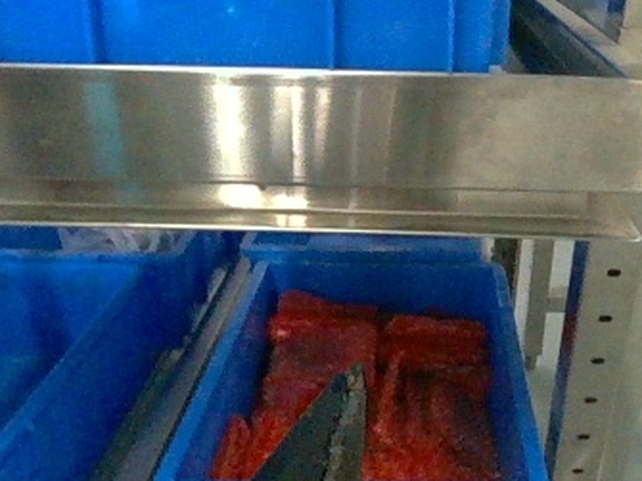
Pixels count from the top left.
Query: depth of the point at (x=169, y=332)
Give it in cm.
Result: About 120.1 cm
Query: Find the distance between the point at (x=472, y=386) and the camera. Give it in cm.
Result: About 99.8 cm
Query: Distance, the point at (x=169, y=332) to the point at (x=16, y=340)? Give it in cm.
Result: About 21.5 cm
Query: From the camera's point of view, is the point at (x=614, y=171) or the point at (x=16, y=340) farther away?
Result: The point at (x=16, y=340)
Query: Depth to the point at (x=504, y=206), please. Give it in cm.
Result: About 44.1 cm
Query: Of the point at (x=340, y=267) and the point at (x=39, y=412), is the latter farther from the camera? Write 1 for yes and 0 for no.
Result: 0
